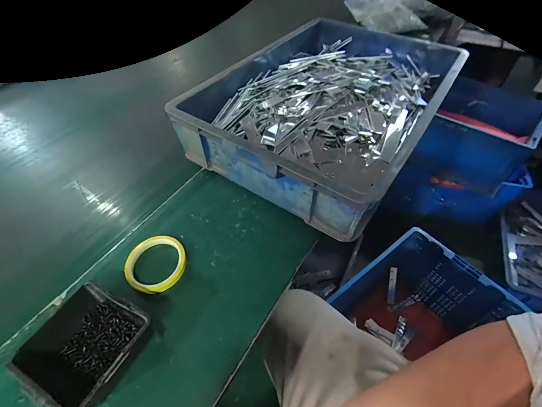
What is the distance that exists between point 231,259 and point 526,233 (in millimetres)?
1425

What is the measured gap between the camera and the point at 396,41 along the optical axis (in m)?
0.776

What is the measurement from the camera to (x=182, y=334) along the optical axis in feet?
1.284

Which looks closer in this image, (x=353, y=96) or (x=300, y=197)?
(x=300, y=197)

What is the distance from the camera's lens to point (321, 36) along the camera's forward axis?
837mm

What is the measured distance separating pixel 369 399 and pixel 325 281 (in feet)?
3.280

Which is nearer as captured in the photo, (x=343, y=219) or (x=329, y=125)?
(x=343, y=219)

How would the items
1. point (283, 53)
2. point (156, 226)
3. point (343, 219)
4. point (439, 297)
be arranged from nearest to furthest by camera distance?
point (343, 219), point (156, 226), point (283, 53), point (439, 297)

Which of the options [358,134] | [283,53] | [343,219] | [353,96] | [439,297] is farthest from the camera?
[439,297]

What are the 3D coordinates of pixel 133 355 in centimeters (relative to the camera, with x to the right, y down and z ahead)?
(-18.3, 20.2, 37.6)

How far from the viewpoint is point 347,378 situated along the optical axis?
0.453 metres

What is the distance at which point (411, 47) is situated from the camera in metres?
0.771

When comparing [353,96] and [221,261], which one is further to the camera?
[353,96]

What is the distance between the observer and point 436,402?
0.300 meters

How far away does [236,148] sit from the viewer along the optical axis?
1.517ft

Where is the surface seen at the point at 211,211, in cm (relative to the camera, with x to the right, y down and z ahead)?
(-11.3, 1.5, 53.4)

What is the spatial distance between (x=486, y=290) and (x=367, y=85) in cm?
76.0

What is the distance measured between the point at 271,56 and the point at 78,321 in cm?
70.0

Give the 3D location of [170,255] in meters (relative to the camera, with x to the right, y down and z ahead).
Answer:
(-0.165, 0.085, 0.461)

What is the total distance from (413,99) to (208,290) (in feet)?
1.980

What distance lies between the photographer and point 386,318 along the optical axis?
123.3 cm

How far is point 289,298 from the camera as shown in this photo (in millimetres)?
640

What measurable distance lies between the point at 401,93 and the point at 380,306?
3.038ft
